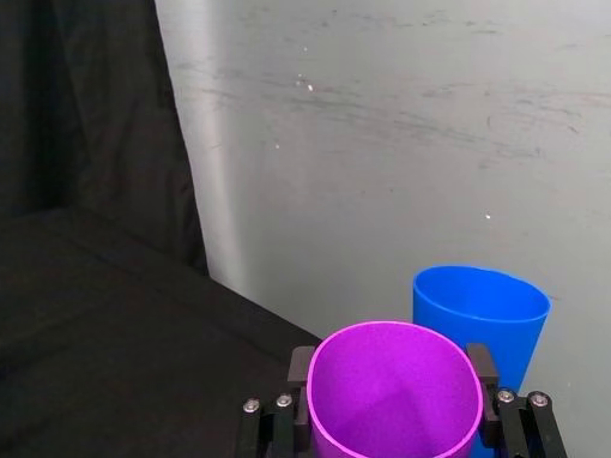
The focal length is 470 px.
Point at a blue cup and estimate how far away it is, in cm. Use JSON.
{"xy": [482, 305], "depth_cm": 26.8}
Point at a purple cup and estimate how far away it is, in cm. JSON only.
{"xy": [392, 413], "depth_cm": 17.2}
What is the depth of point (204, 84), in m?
0.930
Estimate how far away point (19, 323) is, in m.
0.485
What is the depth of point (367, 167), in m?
0.744
